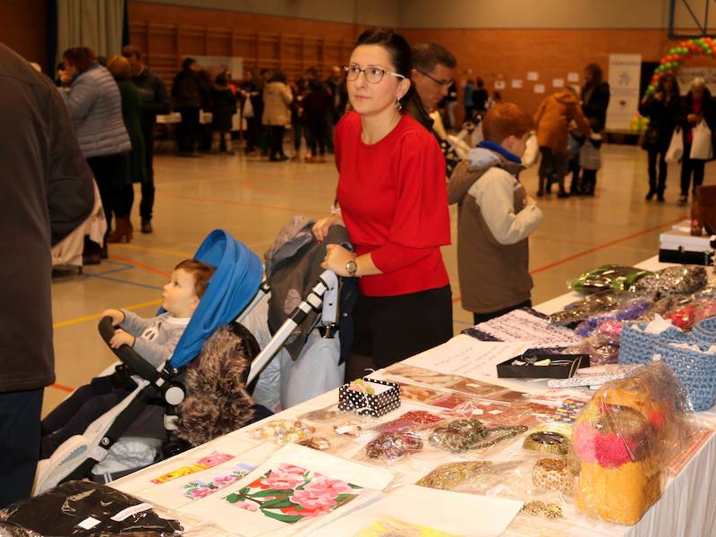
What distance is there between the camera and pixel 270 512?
164 cm

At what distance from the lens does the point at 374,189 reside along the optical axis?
2.79m

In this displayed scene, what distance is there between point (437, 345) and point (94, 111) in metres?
5.15

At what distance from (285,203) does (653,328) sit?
8621 mm

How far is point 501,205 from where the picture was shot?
3736 mm

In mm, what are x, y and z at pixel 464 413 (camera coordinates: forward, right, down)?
(2189, 264, 357)

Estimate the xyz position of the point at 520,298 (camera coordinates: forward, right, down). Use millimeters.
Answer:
(3937, 722, 133)

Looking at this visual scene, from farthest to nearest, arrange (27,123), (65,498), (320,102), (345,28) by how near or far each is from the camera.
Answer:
(345,28)
(320,102)
(27,123)
(65,498)

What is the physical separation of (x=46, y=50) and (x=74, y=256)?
470 inches

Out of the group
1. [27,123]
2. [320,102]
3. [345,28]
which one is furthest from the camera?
[345,28]

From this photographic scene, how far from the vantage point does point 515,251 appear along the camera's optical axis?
13.0 ft

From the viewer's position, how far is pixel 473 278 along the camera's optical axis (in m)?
3.96

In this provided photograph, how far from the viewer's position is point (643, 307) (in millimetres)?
3052

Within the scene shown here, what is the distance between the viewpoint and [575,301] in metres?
3.41

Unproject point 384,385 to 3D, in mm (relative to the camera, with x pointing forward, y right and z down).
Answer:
(2238, 67, 295)

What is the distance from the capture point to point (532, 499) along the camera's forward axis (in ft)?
5.65

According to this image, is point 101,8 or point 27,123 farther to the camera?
point 101,8

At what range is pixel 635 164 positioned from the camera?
17.0m

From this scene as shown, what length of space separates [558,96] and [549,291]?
5.32 meters

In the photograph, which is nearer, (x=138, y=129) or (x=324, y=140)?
(x=138, y=129)

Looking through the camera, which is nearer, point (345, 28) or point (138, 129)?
point (138, 129)

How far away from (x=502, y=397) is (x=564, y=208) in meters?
9.19

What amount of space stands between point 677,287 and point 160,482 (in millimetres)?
2255
